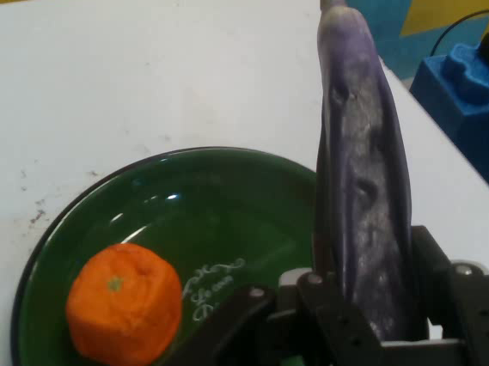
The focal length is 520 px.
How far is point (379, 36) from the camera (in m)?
1.186
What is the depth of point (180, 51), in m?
0.496
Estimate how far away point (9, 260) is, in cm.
34.2
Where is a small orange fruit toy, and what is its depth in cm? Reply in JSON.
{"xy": [125, 305], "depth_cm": 28.0}
